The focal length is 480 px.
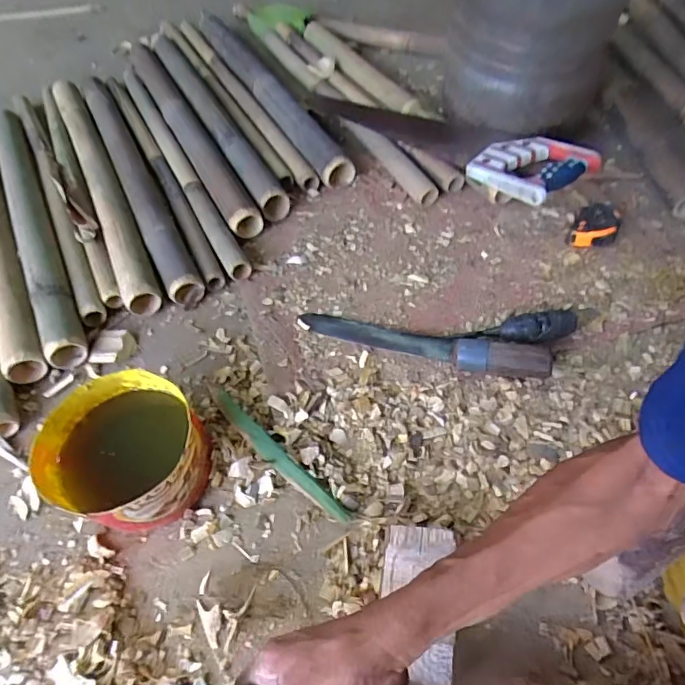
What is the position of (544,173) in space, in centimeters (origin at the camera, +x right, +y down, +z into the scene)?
(26.8, -22.4, 63.5)

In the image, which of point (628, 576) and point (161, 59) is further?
point (161, 59)

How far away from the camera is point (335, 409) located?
0.568 meters

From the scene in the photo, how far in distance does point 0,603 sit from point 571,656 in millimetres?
553

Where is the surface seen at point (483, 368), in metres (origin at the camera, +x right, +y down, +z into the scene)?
(0.169, 0.031, 0.572)

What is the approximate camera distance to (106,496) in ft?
1.765

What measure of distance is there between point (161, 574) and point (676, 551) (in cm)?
49.1

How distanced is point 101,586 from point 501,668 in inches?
15.47

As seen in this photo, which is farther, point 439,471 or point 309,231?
point 309,231

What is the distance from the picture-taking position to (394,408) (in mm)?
569

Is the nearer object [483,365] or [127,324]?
[483,365]

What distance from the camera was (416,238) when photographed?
0.712 meters

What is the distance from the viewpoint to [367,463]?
54.4cm

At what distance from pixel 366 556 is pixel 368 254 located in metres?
0.409

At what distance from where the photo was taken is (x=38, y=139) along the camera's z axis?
0.899 m

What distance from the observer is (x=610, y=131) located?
75.9cm

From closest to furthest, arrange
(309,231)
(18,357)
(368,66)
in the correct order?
(18,357)
(309,231)
(368,66)

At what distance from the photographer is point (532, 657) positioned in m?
0.436

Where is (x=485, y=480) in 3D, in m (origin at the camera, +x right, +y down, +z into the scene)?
(0.156, 0.151, 0.523)

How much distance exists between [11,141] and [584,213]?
98.8 centimetres

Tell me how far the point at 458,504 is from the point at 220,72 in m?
0.999

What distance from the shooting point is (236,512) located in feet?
1.729

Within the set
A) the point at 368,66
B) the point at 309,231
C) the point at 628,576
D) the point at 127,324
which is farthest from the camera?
the point at 368,66
